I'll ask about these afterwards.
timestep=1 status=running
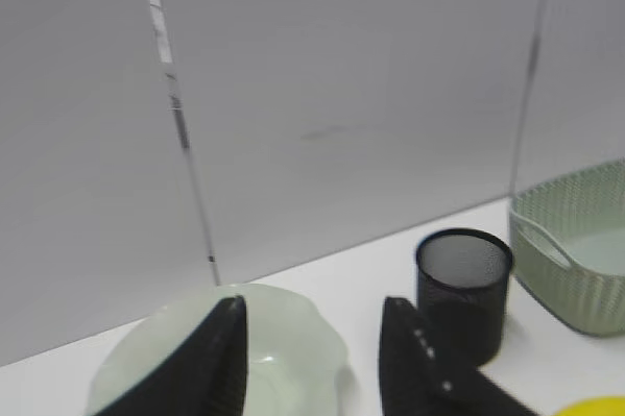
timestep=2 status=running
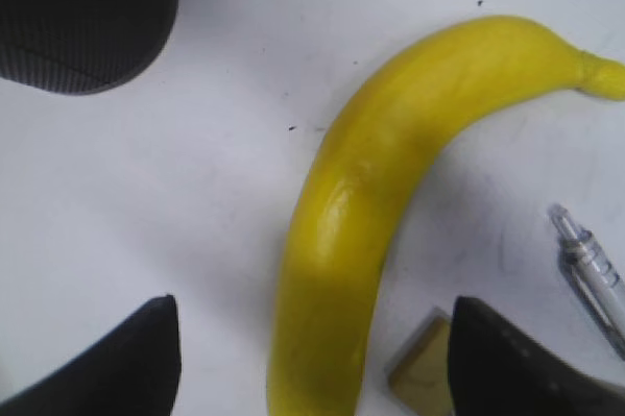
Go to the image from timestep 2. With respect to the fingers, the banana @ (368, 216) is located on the right.
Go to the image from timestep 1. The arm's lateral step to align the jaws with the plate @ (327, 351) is 1.8 centimeters right.
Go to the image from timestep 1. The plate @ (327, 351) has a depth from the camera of 43.8 centimeters.
